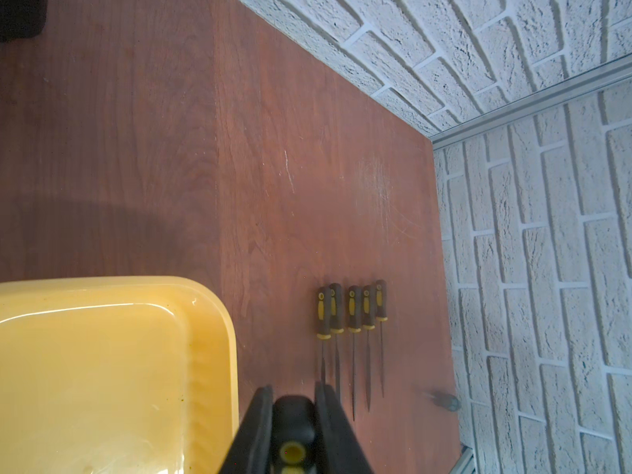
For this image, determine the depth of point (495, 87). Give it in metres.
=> 0.588 m.
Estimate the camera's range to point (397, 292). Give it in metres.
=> 0.510 m.
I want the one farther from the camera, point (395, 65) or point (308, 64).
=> Point (395, 65).
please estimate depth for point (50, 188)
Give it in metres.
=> 0.178 m.
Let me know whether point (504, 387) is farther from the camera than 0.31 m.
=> Yes.
